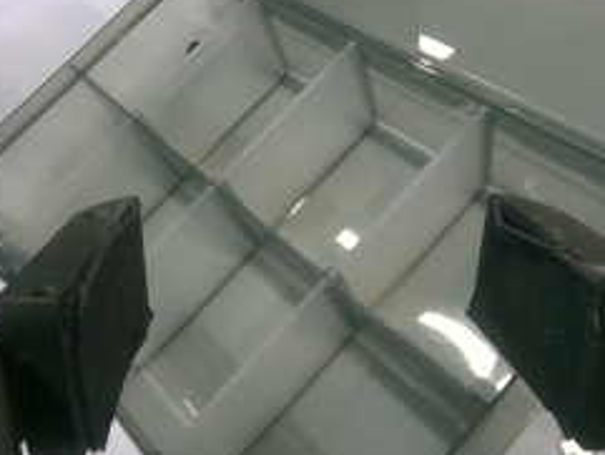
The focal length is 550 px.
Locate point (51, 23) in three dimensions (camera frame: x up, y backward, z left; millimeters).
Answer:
(114, -301, 141)

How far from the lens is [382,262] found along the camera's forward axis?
0.523ft

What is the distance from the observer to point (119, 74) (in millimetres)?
220

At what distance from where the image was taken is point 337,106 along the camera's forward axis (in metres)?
0.185

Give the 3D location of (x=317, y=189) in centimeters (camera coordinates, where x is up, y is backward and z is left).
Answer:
(1.4, -20.2, -0.5)

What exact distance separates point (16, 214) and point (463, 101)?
0.171 meters

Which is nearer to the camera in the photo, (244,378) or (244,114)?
(244,378)

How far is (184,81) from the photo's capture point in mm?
196

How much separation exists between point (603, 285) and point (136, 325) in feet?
0.232

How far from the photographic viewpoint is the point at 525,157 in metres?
0.170

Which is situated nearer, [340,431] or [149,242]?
[340,431]

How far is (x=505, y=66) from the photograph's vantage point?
0.206m

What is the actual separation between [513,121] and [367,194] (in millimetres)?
59

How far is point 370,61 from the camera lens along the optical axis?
0.595 ft

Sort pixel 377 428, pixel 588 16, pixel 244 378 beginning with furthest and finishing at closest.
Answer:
pixel 588 16 → pixel 377 428 → pixel 244 378

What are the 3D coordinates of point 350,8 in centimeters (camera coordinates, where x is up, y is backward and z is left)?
(8.5, -21.7, -1.8)

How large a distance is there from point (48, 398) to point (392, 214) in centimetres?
9.9

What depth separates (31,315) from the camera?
0.066 meters

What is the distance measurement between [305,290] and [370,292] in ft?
0.091

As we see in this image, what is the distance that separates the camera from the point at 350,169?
0.664 feet

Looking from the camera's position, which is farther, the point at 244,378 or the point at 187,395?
the point at 187,395

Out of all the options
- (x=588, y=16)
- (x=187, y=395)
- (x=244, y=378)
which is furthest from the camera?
(x=588, y=16)

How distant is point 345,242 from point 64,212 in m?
0.099
